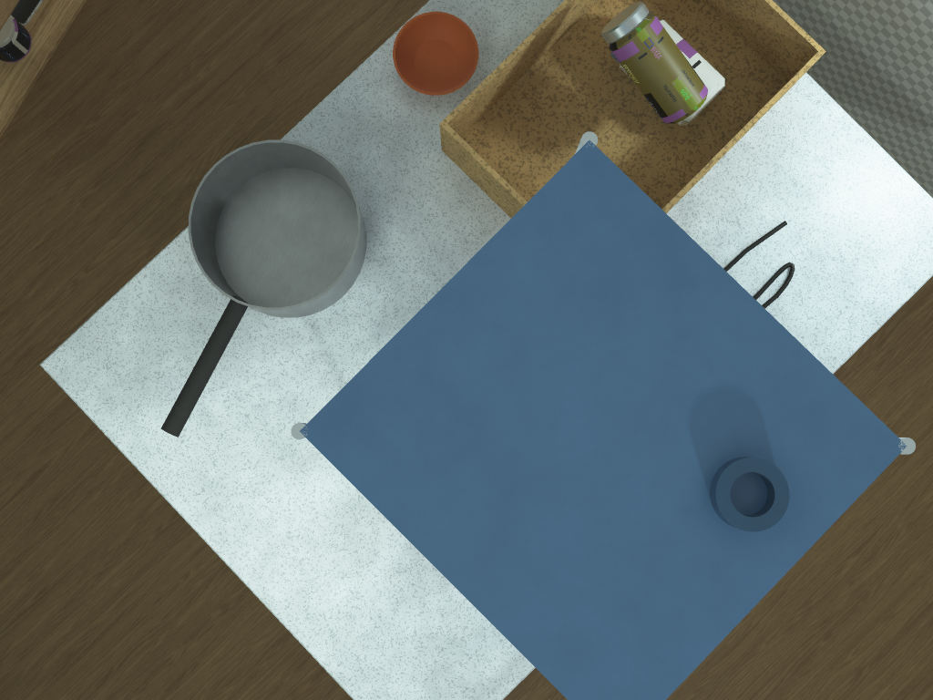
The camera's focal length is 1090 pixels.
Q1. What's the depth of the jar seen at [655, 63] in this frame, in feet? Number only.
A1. 4.1

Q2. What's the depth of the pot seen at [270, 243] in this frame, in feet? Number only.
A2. 4.5

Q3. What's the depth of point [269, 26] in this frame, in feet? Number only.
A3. 7.7

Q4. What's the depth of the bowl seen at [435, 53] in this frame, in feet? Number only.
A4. 4.6

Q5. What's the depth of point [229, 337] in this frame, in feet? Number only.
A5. 4.1

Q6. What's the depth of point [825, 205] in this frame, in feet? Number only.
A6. 4.5

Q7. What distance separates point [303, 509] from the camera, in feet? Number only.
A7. 4.4

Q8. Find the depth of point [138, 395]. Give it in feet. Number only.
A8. 4.5

